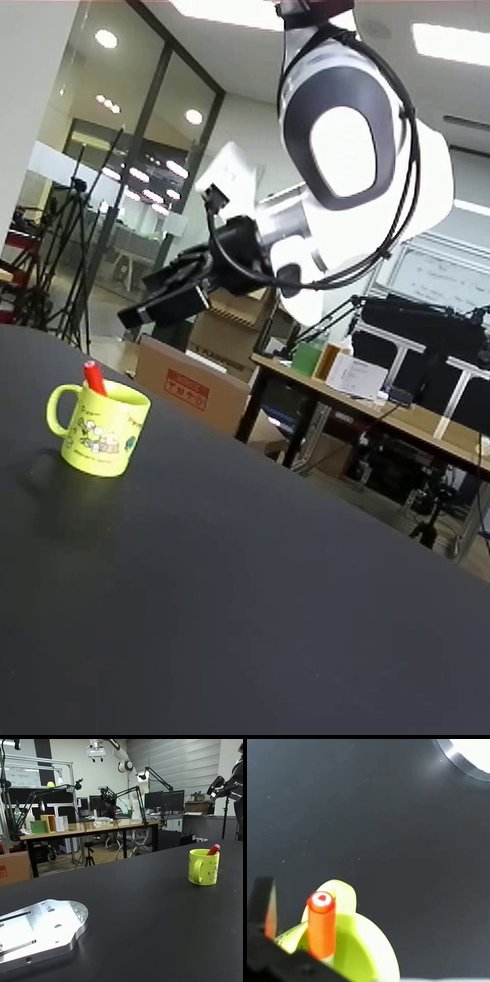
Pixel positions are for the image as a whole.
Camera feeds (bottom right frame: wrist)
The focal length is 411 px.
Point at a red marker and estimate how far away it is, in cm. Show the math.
Location: (321, 929)
Edge pixels: (307, 926), (335, 926)
Apparent size = 335 - 307 = 28 px
Actual size ≈ 1.8 cm
Distance = focal length · actual size / apparent size = 411 · 1.8 / 28 = 26.4 cm
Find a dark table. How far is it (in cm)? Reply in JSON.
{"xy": [343, 794], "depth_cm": 46.1}
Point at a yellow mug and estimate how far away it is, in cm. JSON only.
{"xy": [381, 947], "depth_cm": 29.4}
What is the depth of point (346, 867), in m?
0.426
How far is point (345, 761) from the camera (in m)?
0.483
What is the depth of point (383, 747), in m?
0.521
